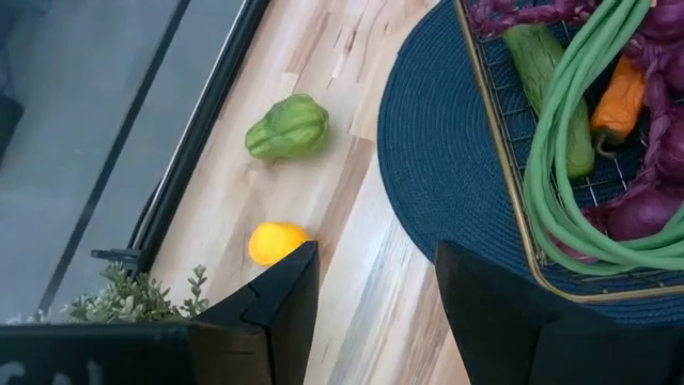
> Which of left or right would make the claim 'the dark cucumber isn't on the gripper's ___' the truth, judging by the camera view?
left
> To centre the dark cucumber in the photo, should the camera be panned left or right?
right
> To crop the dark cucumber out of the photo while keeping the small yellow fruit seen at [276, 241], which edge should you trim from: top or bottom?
top
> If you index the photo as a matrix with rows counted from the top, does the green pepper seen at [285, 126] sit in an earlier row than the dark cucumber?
no
